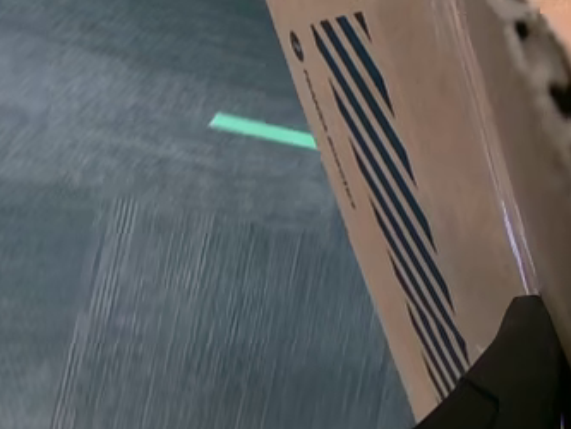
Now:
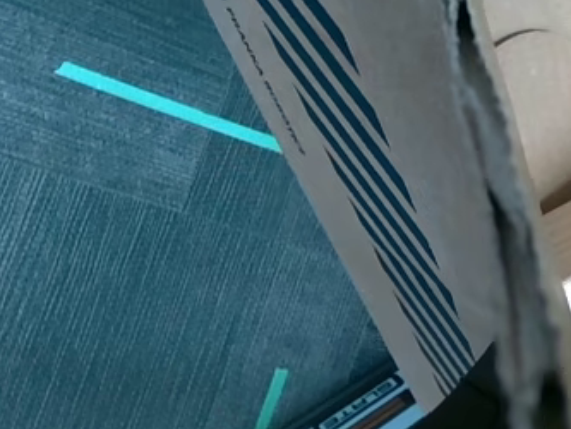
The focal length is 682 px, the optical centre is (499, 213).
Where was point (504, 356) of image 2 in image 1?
on the gripper
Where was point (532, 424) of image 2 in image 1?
on the gripper
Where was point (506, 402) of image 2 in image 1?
on the gripper
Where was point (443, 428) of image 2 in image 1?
on the gripper
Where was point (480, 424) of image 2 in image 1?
on the gripper
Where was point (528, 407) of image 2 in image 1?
on the gripper
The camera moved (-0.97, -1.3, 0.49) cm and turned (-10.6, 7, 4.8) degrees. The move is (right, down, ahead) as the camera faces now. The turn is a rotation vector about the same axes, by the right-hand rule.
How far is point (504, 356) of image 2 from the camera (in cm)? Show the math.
Same point in image 1: it moves with the camera, so can't triangulate
Estimated depth ≈ 7.8 cm
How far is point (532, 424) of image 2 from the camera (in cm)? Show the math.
Same point in image 1: it moves with the camera, so can't triangulate
Estimated depth ≈ 6.4 cm
